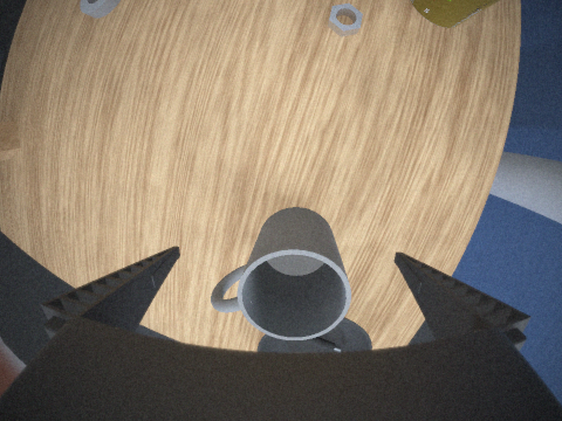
1. How far away does the mug near (290, 281) sit from the point where this was shot, in inches?
8.7
2. How far is the nut near (348, 13) from me, looking through this camera, in inches?
6.3
3. Is it the spot at (489, 32) or the cube near (13, 140) that's closer to the camera?
spot at (489, 32)
4. Compute the depth of the spot at (55, 55) in camera coordinates. Report lengths in inches.
7.2
5. The spot at (445, 225) or the spot at (72, 252), farther from camera?
spot at (72, 252)
